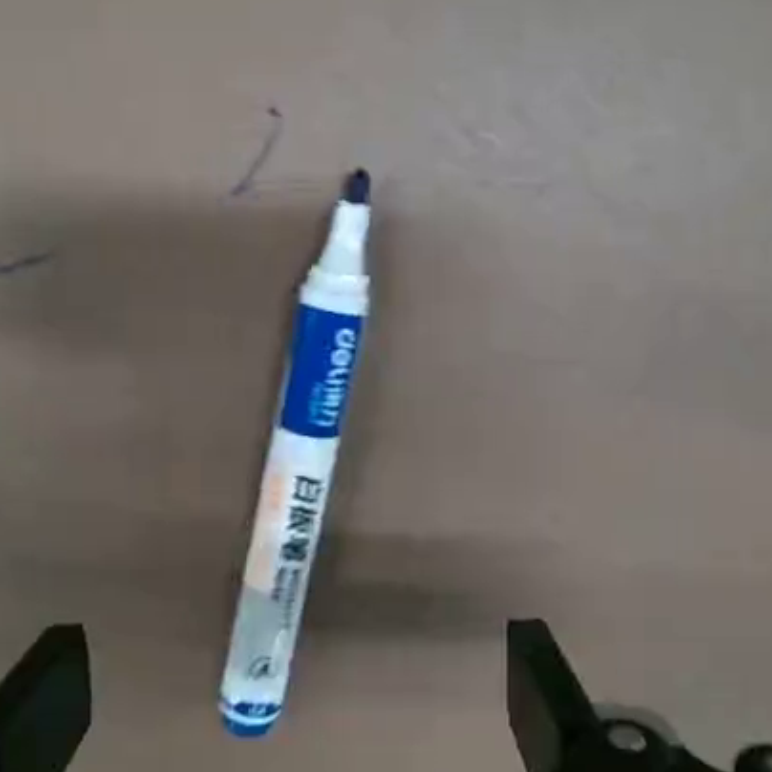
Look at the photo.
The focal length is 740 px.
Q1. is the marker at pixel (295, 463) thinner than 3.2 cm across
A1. yes

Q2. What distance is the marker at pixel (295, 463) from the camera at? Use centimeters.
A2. Estimated at 16.5 cm.

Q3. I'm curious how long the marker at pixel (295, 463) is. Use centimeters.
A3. Estimated 13.6 cm.

